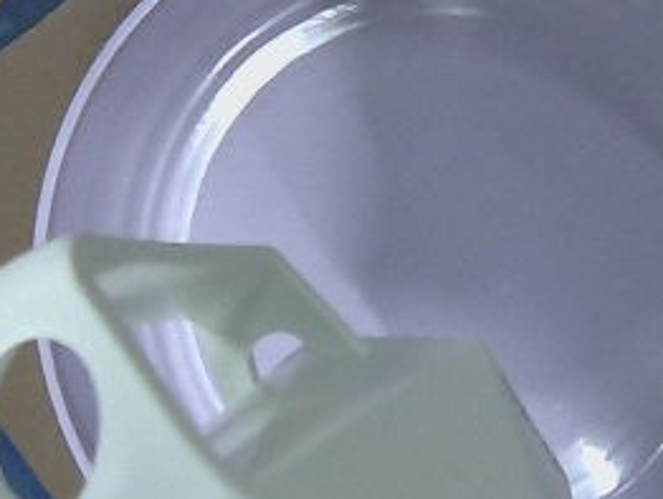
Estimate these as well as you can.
Kindly provide the distance between the point at (641,469) and the point at (74,444). [inches] Just the number.

5.4

Could you estimate how far the point at (74,444) is from the camera, in inches? Just the number.

11.8

For this photo, is the point at (568,3) or the point at (322,495) closer to the camera?

point at (322,495)

How far does the point at (641,469) lie from the point of view of this shot, in inches? Just the number.

10.8

Depth estimate for the point at (459,196), please. [inches] Just the number.

10.8

The point at (309,56): more than 8 inches from the lens or not? Yes or no?

Yes.

Give the depth of the point at (403,274) relative to the camera. [inches] Just the number.

11.1

Straight-line distance, the point at (322,495) to the point at (568,3), in inches? Just the number.

5.8

